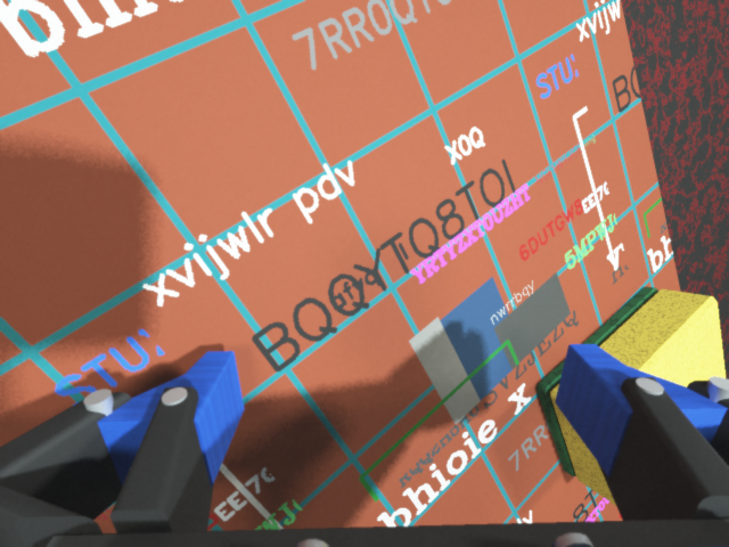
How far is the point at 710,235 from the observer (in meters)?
1.54

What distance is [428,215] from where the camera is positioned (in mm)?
126

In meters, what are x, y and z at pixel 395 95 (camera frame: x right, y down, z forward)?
(0.010, -0.056, 0.114)

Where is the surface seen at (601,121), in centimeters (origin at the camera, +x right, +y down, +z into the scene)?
(10.2, -6.5, 15.7)

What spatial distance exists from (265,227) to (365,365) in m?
0.06

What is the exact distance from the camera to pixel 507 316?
0.488 feet

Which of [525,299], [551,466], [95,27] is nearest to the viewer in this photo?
[95,27]

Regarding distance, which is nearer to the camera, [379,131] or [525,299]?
[379,131]

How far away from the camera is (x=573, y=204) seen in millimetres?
157

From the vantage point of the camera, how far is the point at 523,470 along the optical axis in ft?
0.55

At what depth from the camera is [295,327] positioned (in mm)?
111

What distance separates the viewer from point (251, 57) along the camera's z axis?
3.76 inches

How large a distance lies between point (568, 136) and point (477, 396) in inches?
4.41

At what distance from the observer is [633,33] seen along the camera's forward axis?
1.16 meters

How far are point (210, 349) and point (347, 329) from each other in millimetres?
41

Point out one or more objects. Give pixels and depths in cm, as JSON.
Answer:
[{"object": "sponge", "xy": [646, 344], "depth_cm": 15.5}]

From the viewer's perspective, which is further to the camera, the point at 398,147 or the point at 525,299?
the point at 525,299

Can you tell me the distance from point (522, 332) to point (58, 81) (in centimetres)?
16.6
